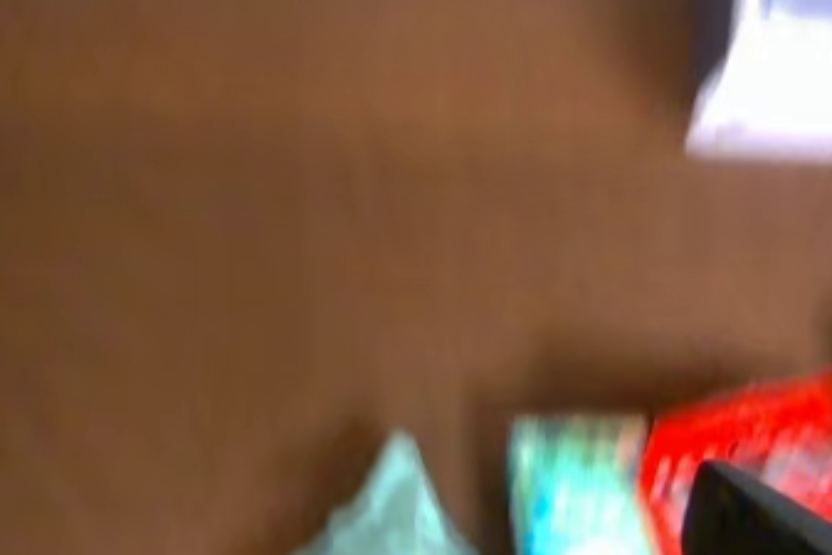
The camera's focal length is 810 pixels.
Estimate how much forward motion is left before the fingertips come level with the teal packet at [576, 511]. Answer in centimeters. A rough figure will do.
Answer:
15 cm
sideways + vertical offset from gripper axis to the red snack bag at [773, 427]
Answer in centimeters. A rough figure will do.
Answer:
17 cm to the right, 14 cm down
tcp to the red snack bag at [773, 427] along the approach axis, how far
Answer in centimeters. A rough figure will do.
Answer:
18 cm
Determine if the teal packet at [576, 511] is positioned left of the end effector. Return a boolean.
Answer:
false
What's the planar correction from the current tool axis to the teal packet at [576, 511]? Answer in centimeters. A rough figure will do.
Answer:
9 cm to the right, 16 cm down
